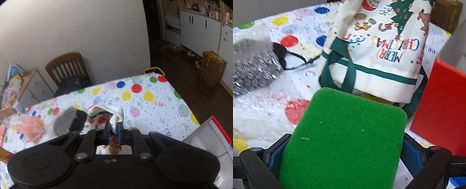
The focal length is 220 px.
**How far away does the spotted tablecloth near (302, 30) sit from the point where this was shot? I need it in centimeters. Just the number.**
41.1

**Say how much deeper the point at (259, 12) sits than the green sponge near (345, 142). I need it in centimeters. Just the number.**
91.9

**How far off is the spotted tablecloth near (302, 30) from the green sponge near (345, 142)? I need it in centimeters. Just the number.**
34.9

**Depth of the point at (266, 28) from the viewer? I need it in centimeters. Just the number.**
41.9

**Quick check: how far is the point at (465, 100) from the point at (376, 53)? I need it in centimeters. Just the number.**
9.9

